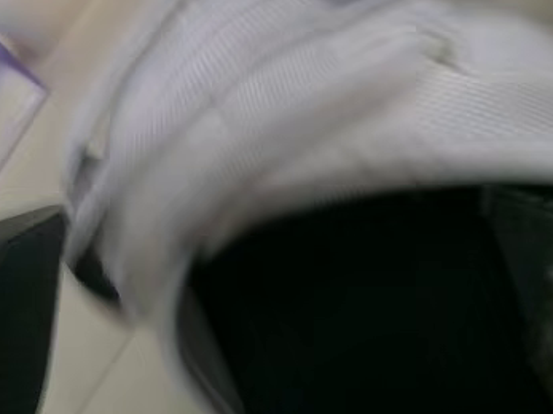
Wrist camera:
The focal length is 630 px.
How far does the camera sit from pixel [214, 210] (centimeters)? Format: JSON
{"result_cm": 9.1}
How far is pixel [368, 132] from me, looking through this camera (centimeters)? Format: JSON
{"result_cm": 8.6}
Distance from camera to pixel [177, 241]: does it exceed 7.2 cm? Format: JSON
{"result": true}
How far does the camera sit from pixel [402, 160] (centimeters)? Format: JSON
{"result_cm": 8.5}
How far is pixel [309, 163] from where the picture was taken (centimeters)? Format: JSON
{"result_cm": 8.8}
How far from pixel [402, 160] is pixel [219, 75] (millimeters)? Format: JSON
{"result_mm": 29}
